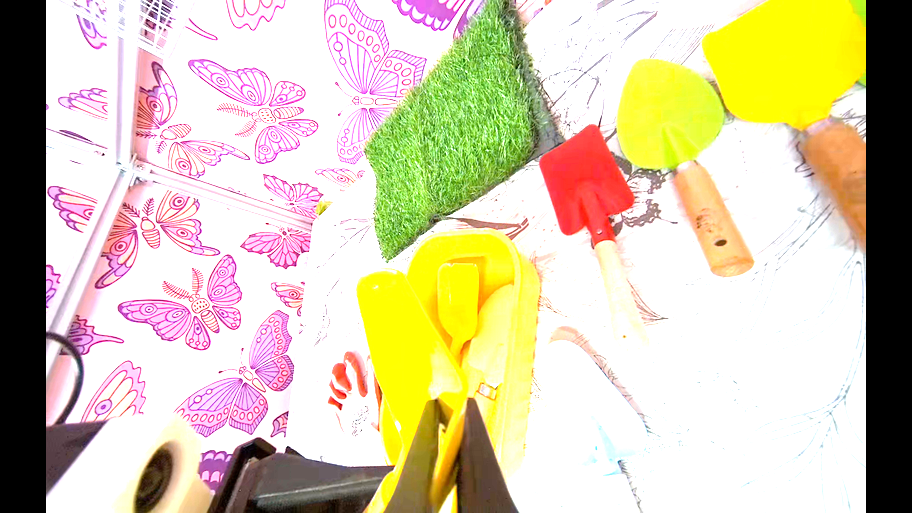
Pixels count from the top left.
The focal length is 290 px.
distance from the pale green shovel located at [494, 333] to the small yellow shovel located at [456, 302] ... 59 millimetres.
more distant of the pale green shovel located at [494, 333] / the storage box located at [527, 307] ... The pale green shovel.
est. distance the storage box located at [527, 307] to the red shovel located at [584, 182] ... 128 millimetres.
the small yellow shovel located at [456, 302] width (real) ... 50 millimetres.
